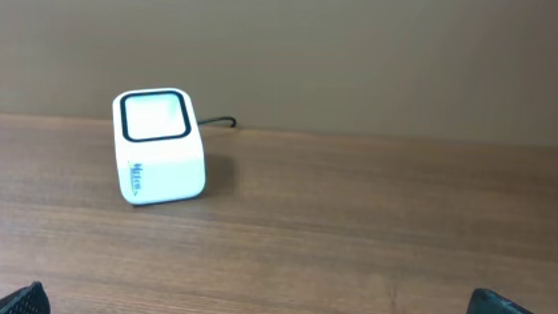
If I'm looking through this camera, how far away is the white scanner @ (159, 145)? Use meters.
0.443 meters or so.

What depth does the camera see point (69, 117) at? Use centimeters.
It's roughly 65.1 centimeters from the lens.

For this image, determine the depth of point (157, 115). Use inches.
Point (157, 115) sits about 18.8 inches away.

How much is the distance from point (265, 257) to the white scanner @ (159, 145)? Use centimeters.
Somewhere around 16.2 centimeters.

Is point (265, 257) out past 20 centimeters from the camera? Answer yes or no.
Yes

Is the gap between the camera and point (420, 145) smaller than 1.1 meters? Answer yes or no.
Yes

